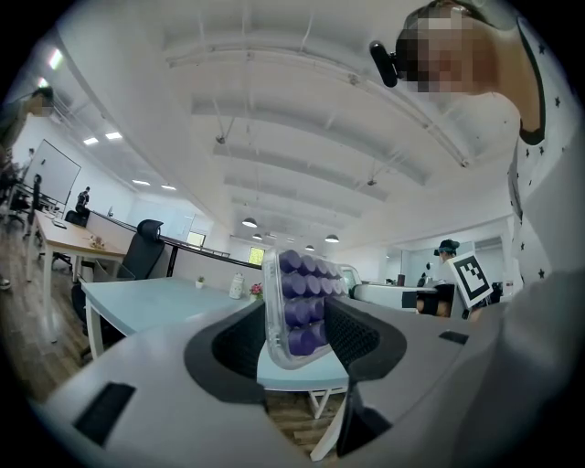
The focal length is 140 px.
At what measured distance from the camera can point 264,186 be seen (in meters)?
4.565

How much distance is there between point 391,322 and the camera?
5.0cm

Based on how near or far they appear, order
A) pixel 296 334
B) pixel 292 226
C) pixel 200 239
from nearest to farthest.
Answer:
pixel 296 334
pixel 200 239
pixel 292 226

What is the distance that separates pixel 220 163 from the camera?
12.042 ft

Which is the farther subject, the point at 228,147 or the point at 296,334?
the point at 228,147

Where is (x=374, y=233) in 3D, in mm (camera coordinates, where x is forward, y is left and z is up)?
(4484, -2928, -59)

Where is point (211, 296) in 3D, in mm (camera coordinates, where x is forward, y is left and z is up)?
(769, 517, -418)

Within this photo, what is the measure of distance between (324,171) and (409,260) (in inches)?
172.42

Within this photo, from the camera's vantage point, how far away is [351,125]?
2059 millimetres

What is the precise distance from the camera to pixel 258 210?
5.810 metres

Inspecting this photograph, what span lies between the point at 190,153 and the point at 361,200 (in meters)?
4.997

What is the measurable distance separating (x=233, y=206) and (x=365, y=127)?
5.457 metres

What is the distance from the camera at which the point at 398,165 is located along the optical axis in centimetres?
247.9

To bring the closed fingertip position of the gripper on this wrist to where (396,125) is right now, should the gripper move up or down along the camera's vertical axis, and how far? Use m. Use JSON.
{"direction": "up", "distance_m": 1.940}

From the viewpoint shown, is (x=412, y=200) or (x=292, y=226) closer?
(x=412, y=200)

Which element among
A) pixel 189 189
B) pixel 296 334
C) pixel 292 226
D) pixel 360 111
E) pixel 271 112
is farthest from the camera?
pixel 292 226

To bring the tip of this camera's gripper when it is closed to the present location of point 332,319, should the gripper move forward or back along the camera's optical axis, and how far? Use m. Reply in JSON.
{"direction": "back", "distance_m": 0.027}

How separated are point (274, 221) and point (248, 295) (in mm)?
5554

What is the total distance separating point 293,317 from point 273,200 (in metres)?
5.212

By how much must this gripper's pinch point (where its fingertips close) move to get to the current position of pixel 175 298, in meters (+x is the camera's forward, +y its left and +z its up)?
(0.437, 0.613, -0.292)

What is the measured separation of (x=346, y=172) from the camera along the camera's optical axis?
336.6cm

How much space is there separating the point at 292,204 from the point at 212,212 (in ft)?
9.652

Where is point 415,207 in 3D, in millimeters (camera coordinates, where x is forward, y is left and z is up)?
(3206, -3601, 700)

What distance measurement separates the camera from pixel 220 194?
4.663 m

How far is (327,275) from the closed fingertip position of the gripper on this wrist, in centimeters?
2.8

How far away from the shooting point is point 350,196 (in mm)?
4152

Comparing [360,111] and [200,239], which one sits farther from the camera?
[200,239]
